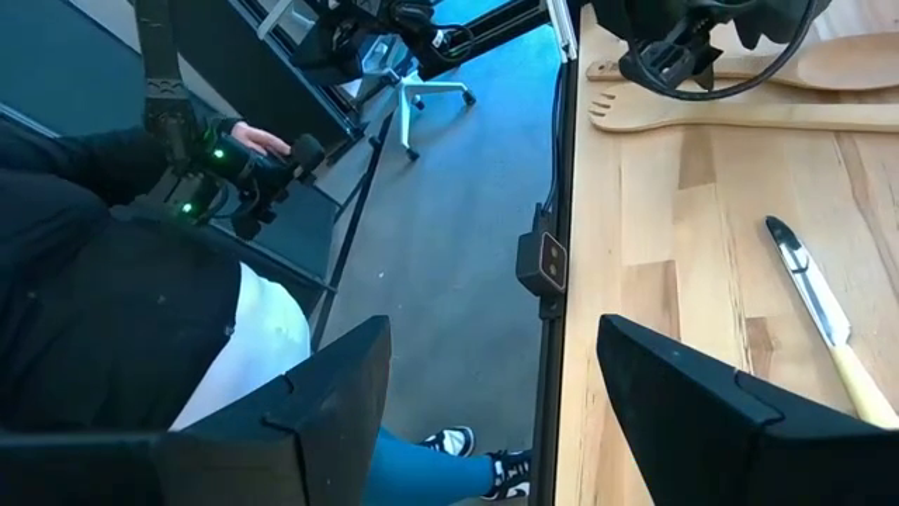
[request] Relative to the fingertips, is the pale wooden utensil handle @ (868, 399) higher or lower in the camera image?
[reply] In the camera image, the pale wooden utensil handle @ (868, 399) appears lower than the fingertips.
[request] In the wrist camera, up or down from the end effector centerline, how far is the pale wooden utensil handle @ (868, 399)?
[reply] Nudge it 11.8 cm down.
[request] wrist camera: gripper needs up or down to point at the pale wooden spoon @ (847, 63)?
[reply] Go up.
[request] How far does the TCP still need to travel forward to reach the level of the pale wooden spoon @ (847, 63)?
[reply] The pale wooden spoon @ (847, 63): 30.8 cm.
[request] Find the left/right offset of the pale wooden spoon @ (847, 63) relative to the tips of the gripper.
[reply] It comes to 31.3 cm to the right.
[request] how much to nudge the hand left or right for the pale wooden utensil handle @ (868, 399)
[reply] It's 23.2 cm to the right.
